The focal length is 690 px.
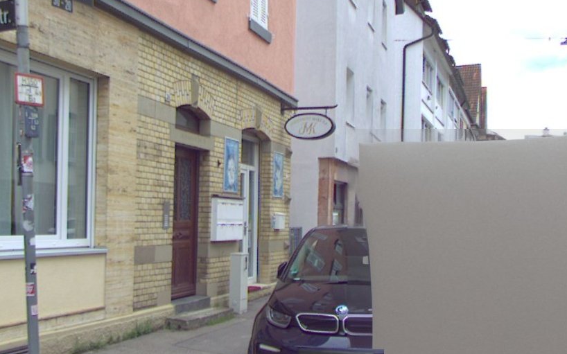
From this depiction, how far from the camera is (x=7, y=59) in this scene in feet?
21.9

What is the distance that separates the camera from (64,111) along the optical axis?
297 inches

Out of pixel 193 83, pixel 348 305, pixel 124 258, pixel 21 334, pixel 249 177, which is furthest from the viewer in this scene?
pixel 249 177

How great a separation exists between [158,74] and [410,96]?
2790 cm

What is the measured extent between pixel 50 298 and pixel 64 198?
1.13 meters

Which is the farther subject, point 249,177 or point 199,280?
point 249,177

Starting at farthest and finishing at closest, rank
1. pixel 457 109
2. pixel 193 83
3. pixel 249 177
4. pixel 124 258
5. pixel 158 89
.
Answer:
pixel 457 109, pixel 249 177, pixel 193 83, pixel 158 89, pixel 124 258

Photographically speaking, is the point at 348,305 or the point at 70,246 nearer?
the point at 348,305

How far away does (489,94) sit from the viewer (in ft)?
276

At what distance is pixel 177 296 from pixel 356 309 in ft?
16.1

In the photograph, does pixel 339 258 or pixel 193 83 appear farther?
pixel 193 83

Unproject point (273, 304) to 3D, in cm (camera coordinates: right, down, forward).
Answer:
(-9, 110, 617)

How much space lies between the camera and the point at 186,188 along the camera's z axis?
34.1ft

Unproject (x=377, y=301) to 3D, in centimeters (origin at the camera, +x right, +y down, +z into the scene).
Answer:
(75, 98, 572)

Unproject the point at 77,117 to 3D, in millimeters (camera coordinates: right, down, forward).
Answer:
(-2473, -695, 8068)

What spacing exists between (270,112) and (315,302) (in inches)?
313

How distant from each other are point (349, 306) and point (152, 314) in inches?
154

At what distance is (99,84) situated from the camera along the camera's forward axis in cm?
806

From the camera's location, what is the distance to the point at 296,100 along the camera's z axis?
577 inches

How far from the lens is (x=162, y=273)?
364 inches

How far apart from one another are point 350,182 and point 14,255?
14.0 metres

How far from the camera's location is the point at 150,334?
8.49m

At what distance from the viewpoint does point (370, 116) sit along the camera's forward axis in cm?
2229
